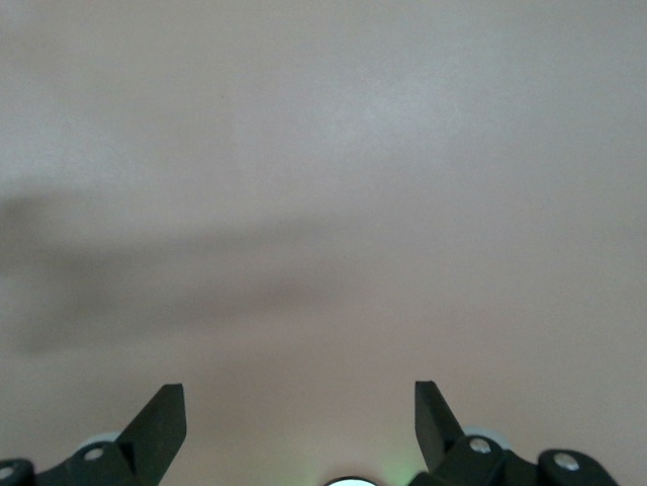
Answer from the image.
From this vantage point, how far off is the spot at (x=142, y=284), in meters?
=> It's about 0.628 m away.
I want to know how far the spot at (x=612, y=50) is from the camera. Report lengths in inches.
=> The depth is 21.5 in.
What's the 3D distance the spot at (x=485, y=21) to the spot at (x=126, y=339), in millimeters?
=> I get 735 mm.
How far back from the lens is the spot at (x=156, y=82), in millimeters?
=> Its depth is about 563 mm.
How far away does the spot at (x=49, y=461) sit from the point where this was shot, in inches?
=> The depth is 27.3 in.
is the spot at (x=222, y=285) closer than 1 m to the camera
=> Yep
